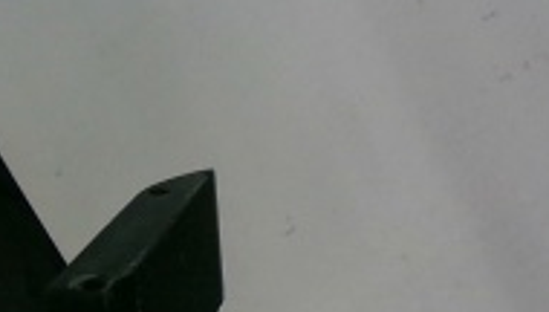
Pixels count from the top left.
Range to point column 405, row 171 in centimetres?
27.4 centimeters
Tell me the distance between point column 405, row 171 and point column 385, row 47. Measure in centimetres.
5.5 centimeters
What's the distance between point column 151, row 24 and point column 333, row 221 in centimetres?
11.9 centimeters
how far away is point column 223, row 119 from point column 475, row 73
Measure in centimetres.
11.3 centimeters
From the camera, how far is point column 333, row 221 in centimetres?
28.2 centimeters
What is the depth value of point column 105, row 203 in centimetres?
30.1 centimeters
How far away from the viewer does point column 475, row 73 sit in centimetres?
26.5 centimeters
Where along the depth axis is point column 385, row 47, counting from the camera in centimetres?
27.1 centimeters
